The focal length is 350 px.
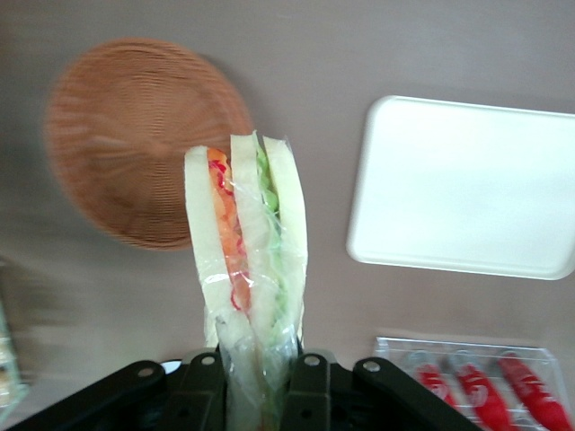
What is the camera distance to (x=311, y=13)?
46.8cm

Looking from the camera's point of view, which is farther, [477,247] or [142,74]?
[477,247]

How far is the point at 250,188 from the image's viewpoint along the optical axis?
135 mm

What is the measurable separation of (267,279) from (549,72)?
1.856ft

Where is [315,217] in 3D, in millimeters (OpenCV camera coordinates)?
(42, -4, 569)

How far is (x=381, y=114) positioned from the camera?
507mm

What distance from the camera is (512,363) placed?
630mm

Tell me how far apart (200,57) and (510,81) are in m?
0.429

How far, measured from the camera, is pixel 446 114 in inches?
19.93

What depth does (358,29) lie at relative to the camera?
473 mm

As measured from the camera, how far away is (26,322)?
653mm

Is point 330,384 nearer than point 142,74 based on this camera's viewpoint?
Yes

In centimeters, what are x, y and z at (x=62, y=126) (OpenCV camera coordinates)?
(-32.3, -13.4, 49.1)

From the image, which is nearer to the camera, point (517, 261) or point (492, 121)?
point (492, 121)

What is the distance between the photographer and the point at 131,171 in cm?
54.0

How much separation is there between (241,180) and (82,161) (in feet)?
1.611

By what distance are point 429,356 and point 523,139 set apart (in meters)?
0.403
